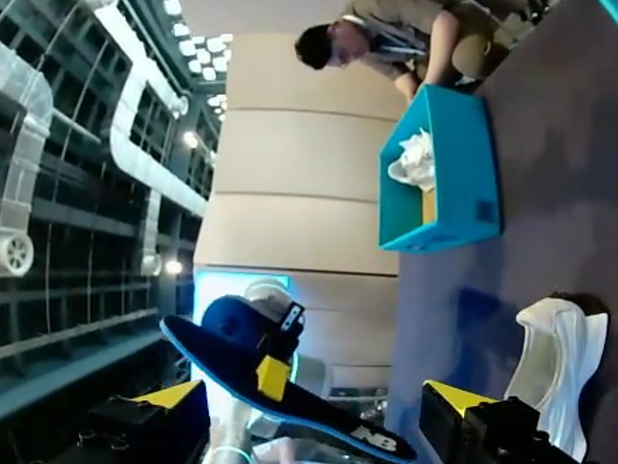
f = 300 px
How far is the spot at <170, 270> from me, looking through this camera? Answer in feet. A rough figure will do.
Answer:
21
How far is the spot at <177, 150> from me, looking through this camera? Answer in feet. A rough figure will do.
Answer:
20
How far is the spot at <329, 127> from me, looking through this camera? Answer in feet. A rough figure will do.
Answer:
8
How far is the spot at <174, 299> from me, looking through this camera? Answer in feet. A rough figure will do.
Answer:
21
How far is the spot at <319, 147> from me, looking through this camera? Answer in feet. A rough figure will do.
Answer:
8
How far is the spot at <243, 158> from me, looking through this camera? Answer in feet. A rough figure will do.
Answer:
8
What's the depth of the spot at <391, 416> in this frame? Answer in feet. A rough figure will do.
Answer:
3
What's the straight distance from the insole at <308, 412> over to the spot at <329, 127>? Answer in feet. A rough figure will do.
Answer:
8
